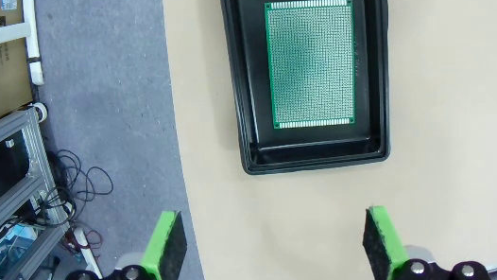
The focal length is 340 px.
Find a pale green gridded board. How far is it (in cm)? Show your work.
Position in the image: (312, 65)
Edges: (308, 0), (315, 125)
Size in the image = √((315 − 308)² + (125 − 0)²) = 125 px
Actual size ≈ 11.9 cm
Depth = focal length × actual size ÷ size in the image = 340 × 11.9 ÷ 125 = 32.4 cm
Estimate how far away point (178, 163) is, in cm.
132.2
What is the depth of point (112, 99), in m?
1.246
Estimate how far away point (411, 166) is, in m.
0.346
